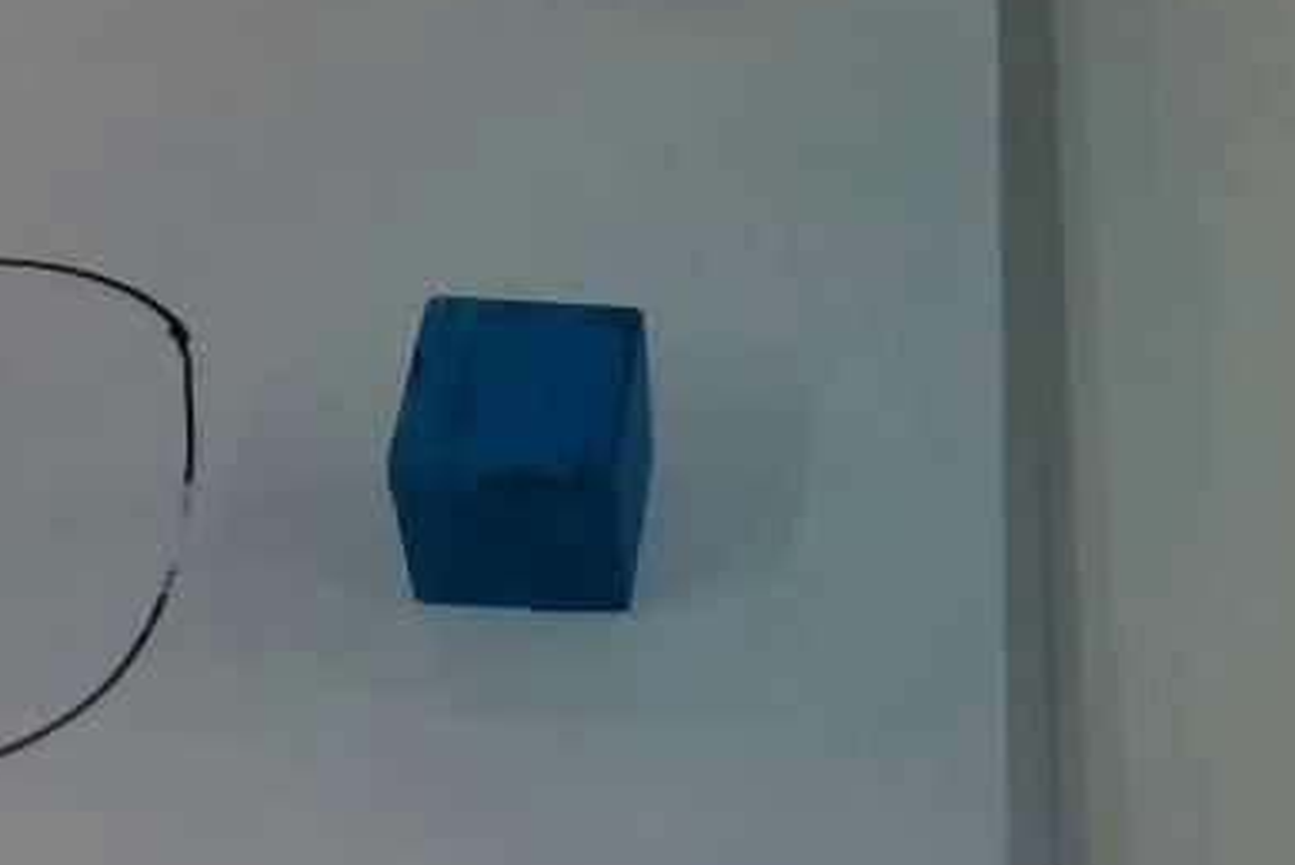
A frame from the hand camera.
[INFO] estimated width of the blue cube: 6 centimeters
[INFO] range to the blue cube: 43 centimeters
